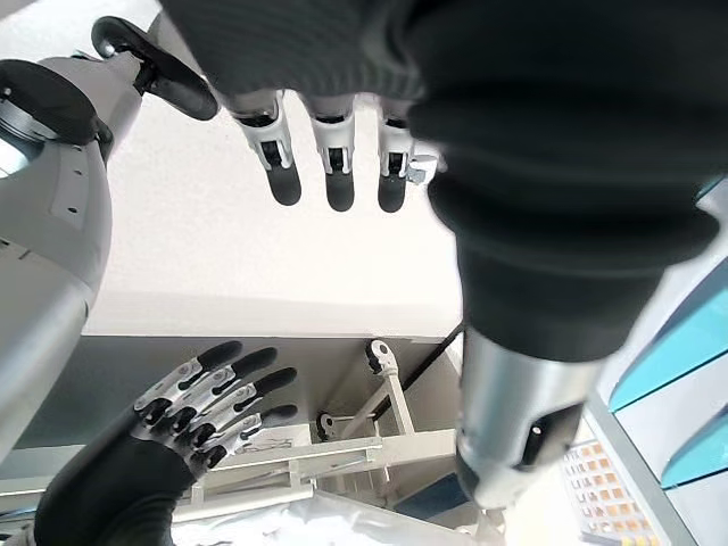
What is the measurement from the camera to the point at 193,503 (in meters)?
0.829

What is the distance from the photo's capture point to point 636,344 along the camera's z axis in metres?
0.360

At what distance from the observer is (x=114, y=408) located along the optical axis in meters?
1.360

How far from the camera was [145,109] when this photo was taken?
66.3 centimetres

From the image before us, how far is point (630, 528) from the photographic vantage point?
0.419 meters

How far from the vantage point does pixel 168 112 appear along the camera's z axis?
673 mm

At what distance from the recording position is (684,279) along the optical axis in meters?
0.322

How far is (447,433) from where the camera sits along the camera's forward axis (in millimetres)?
1261
